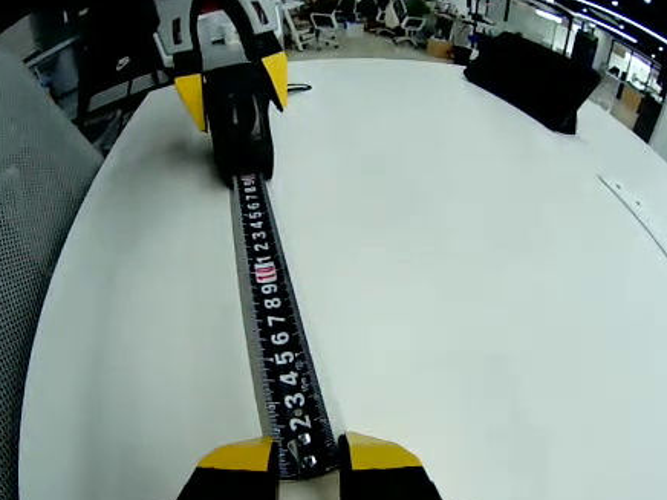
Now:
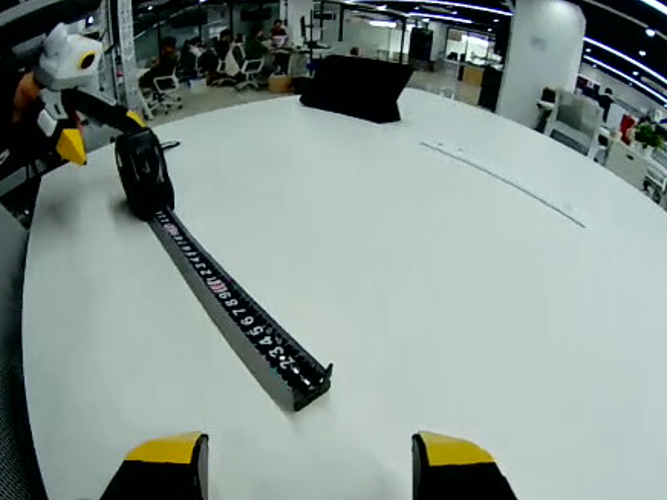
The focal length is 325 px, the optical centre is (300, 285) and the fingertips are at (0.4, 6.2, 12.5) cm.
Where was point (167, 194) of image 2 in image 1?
[264, 156]
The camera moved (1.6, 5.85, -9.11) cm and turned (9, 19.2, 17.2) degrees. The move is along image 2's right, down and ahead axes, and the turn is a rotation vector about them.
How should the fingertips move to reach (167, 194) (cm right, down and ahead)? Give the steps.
Same point in image 1: (264, 156)
Lens distortion: too large to triangulate
Depth by eye: about 29.9 cm
Right of the camera: about -13.4 cm
Down from the camera: about -9.1 cm
From the fingertips = (right, down, depth) - fingertips = (-13.4, -9.1, 29.9) - (0.4, 6.2, 12.5) = (-13.8, -15.3, 17.4) cm
Between the fingers? no
